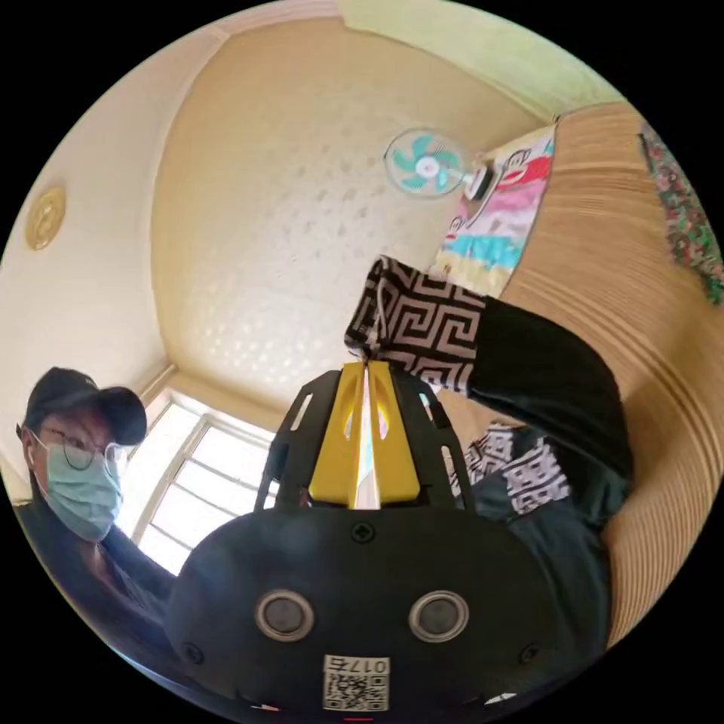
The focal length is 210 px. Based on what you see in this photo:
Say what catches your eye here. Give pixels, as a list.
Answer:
- lifted cuff [422, 328]

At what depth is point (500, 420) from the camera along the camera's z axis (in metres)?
0.429
